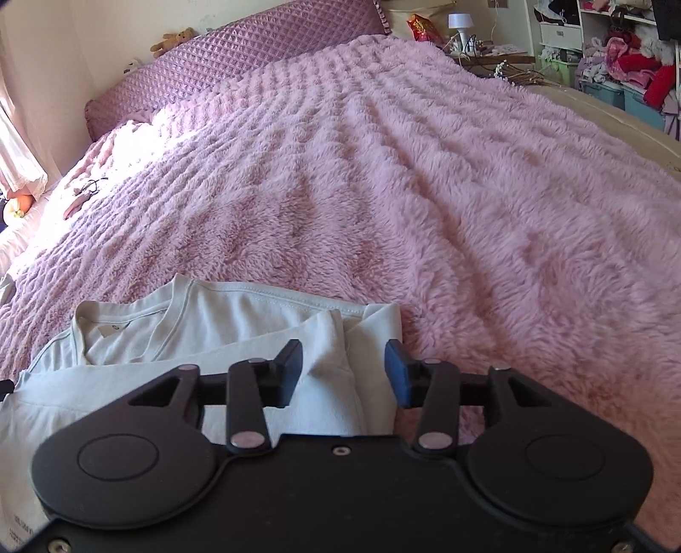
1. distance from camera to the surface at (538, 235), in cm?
19.0 cm
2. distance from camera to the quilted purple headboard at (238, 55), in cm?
137.6 cm
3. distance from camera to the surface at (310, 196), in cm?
34.6 cm
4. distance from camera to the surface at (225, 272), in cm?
28.0 cm
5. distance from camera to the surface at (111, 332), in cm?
26.1 cm
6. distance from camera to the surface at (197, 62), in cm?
136.9 cm
